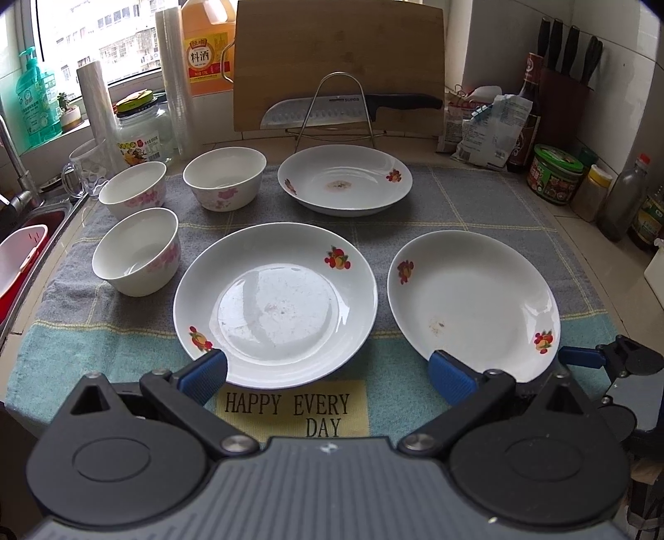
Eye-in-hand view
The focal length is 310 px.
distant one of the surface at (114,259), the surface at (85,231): the surface at (85,231)
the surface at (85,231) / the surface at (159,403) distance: 455 millimetres
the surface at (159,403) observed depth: 75 millimetres
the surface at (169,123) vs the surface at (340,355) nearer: the surface at (340,355)
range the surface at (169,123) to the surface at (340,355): 506 millimetres
